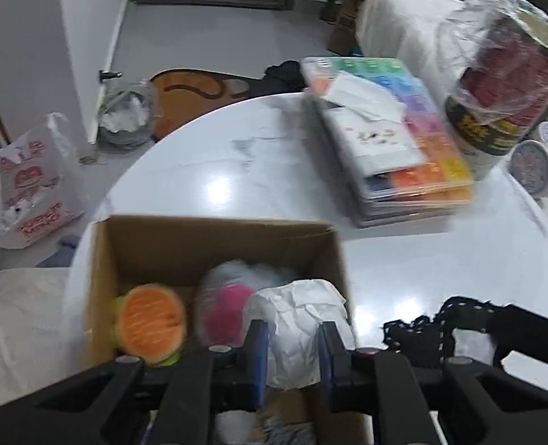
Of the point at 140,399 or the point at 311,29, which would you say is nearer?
the point at 140,399

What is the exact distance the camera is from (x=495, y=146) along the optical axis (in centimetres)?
41.2

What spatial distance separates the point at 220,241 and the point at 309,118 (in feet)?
0.796

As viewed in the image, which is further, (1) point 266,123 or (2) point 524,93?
(1) point 266,123

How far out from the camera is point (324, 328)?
13.8 centimetres

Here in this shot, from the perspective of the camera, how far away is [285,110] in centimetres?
46.6

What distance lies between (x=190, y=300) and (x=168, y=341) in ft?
0.152

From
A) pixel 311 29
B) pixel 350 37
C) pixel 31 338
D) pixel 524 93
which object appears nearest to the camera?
pixel 524 93

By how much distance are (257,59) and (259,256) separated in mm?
1435

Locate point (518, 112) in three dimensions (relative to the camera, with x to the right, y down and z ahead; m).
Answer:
(0.245, -0.113, 0.368)

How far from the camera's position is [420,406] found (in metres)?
0.073

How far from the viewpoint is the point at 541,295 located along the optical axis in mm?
402

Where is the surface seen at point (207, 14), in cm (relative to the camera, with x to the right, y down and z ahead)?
(-29.8, -91.1, 168.5)

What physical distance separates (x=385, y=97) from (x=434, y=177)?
0.099 meters

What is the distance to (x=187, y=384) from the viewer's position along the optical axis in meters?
0.084

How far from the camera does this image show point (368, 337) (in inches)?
13.58

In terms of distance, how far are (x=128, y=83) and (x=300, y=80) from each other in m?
0.605

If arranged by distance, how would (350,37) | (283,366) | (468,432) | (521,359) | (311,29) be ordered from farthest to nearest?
(311,29) > (350,37) > (521,359) > (283,366) > (468,432)

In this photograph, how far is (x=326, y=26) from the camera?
1773 millimetres

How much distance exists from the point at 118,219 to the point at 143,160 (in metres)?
0.165

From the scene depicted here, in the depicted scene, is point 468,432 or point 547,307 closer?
point 468,432

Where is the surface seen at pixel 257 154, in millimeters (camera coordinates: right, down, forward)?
(-17, -69, 426)

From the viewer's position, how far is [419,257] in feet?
1.303
